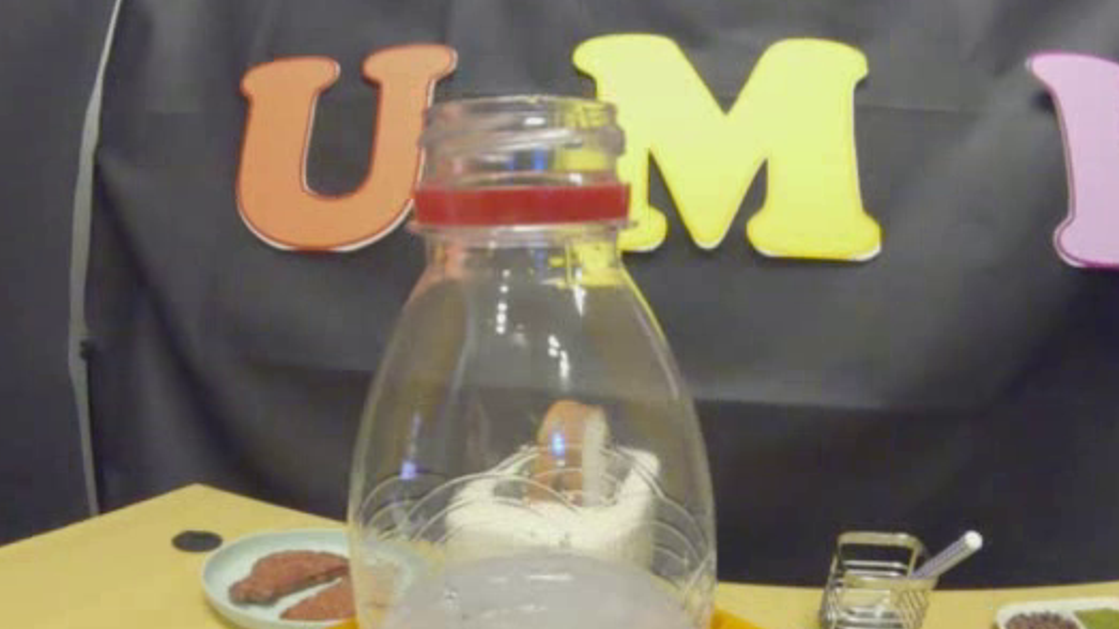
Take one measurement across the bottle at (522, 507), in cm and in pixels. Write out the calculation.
Real size ≈ 5.6 cm
Endpoints: (349, 507), (711, 507)
Apparent size = 711 − 349 = 362 px
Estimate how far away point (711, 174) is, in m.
0.705
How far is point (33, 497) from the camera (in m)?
0.882
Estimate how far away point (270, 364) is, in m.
0.872
